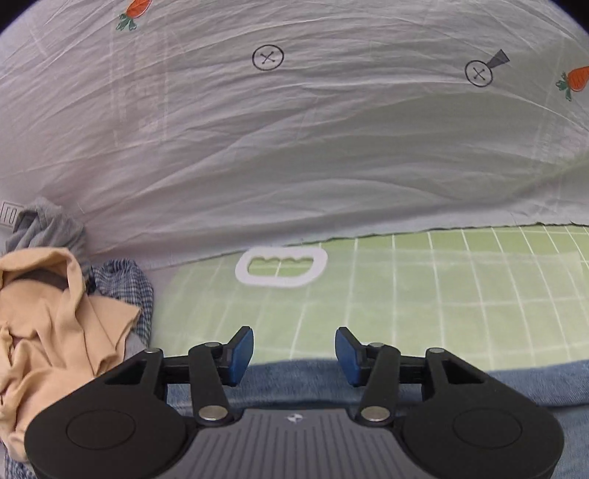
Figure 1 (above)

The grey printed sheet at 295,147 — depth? The grey printed sheet at 295,147 sits about 238 mm away.
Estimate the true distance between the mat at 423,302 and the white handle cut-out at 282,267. Roughly 141 mm in a straight line.
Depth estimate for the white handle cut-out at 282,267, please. Maybe 276 mm.
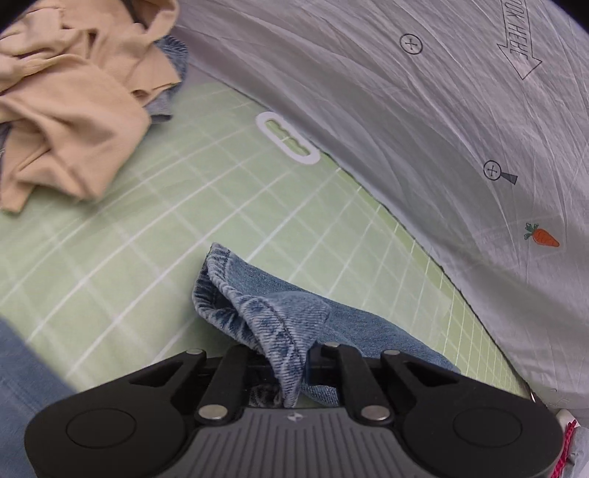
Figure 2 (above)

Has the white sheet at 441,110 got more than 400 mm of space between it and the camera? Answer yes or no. no
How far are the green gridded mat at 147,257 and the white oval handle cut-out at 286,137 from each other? Roughly 233 mm.
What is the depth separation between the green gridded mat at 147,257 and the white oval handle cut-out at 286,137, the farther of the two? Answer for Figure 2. The white oval handle cut-out at 286,137 sits 139 mm further back.
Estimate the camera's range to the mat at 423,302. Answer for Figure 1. 202 mm.
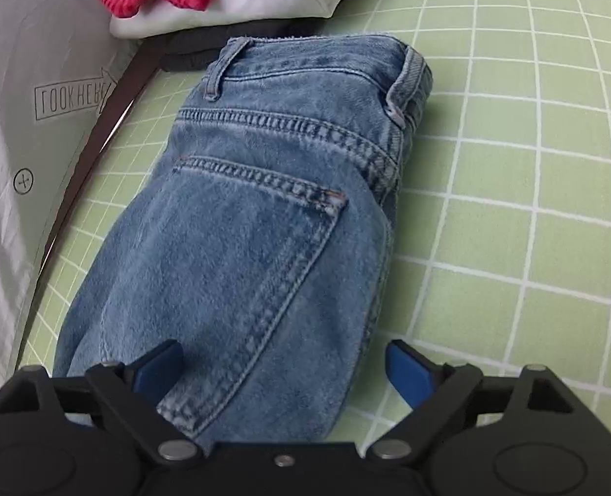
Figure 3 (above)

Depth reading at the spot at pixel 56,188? It's 346 mm away.
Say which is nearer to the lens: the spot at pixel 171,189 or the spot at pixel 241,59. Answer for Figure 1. The spot at pixel 241,59 is in front.
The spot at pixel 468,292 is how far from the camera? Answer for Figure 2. Approximately 402 mm.
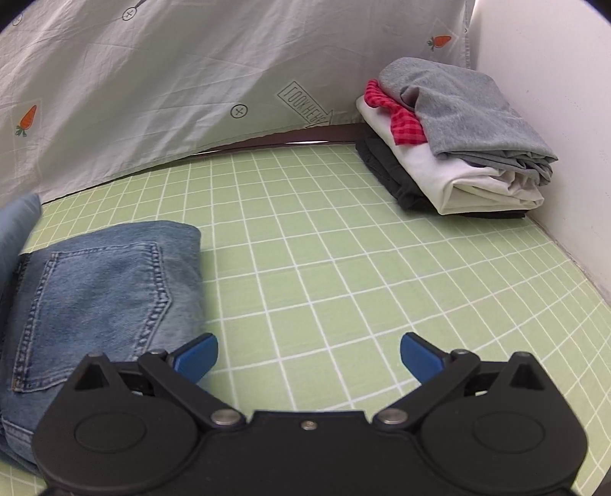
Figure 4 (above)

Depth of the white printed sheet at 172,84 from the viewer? Estimated at 359 mm.
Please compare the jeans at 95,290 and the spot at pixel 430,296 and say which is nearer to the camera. It's the jeans at 95,290.
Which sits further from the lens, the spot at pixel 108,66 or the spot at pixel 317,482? The spot at pixel 108,66 lies farther out.
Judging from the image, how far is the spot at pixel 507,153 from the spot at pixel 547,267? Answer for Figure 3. My estimate is 66 mm.
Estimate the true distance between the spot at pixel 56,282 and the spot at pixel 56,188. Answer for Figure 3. They're about 111 mm apart.
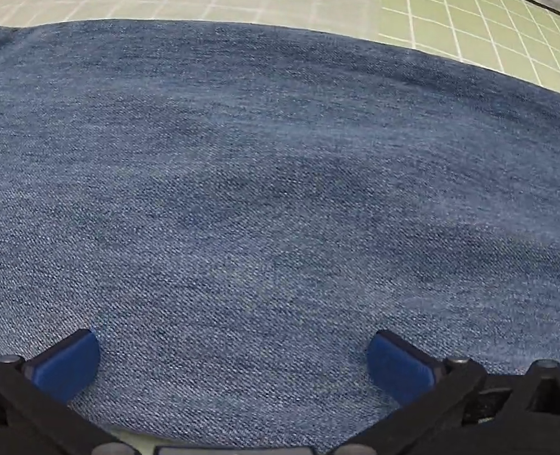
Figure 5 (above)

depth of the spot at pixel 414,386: Close to 103 mm.
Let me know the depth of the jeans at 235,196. I'd estimate 169 mm.
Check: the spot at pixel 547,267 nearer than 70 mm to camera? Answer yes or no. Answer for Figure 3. no
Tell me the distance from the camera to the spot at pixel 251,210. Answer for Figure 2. Looks like 249 mm.
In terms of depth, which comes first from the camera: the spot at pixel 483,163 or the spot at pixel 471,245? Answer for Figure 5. It looks like the spot at pixel 471,245 is nearer.
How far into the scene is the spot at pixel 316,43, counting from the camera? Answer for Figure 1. Roughly 175 mm from the viewpoint.
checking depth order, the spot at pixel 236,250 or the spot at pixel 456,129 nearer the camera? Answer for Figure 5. The spot at pixel 236,250.
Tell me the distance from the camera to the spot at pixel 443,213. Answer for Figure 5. Around 169 mm.
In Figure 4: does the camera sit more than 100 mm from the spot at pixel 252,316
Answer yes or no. yes
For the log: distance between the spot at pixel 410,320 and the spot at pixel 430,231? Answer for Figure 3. Around 45 mm.
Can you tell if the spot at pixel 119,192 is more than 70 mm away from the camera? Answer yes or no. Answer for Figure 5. yes
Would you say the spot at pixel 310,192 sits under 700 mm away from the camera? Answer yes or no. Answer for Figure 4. yes
